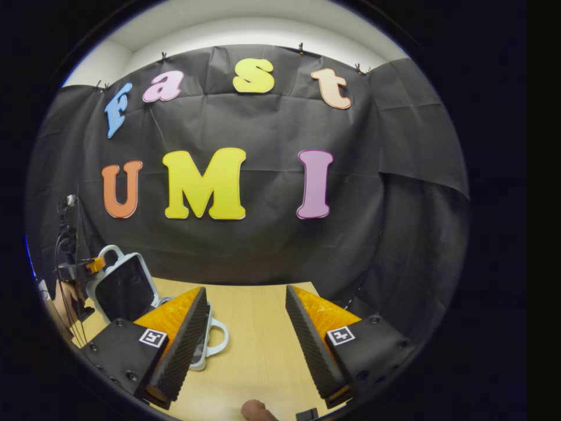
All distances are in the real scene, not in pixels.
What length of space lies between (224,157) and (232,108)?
263 millimetres

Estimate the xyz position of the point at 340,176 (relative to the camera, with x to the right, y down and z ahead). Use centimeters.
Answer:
(27.1, -16.9, 76.7)

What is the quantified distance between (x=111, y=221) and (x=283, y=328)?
40.56 inches

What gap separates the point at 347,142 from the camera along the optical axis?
2.455 feet

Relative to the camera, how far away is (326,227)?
0.81m

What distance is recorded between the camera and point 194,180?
675 mm

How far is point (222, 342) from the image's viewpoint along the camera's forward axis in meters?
0.41

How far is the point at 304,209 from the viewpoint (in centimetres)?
73.9

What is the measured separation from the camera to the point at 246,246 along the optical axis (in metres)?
0.76

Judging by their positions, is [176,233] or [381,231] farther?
[381,231]

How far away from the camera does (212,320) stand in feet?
1.68

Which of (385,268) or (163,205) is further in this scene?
(385,268)

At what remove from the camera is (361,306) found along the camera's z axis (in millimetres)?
965

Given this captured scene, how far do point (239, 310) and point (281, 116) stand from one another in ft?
3.07

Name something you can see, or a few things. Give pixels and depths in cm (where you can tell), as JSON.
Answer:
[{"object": "cloth wall", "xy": [252, 251], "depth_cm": 76.7}, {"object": "suitcase", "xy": [199, 350]}]

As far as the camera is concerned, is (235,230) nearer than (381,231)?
Yes

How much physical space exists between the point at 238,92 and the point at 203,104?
0.17 m

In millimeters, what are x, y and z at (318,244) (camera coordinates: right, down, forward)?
(182, 178, 829)
